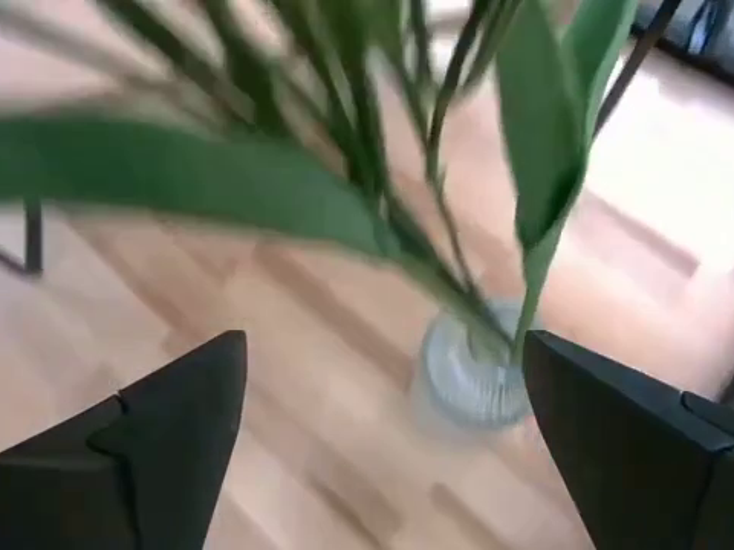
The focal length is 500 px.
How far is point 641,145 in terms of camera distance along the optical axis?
0.37 m

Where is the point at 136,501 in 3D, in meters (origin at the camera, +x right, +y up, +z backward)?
(-0.029, -0.028, -0.061)

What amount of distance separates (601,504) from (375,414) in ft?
0.75

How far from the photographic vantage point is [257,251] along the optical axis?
342 millimetres

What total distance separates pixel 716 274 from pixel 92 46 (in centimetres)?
50.8

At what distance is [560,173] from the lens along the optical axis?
14.5 cm

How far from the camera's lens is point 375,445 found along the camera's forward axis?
11.66 inches

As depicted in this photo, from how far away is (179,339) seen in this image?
320mm

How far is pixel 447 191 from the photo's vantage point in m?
0.36

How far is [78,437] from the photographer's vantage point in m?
0.06

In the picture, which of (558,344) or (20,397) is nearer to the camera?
(558,344)

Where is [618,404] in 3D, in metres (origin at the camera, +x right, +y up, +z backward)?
(0.037, -0.019, -0.075)

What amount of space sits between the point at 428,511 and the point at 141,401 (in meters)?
0.25

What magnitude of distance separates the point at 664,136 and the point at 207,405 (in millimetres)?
401

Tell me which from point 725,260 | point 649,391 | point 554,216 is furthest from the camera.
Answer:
point 725,260

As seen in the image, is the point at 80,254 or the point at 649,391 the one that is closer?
the point at 649,391

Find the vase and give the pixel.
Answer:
(474, 375)

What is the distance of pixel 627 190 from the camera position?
35.7cm
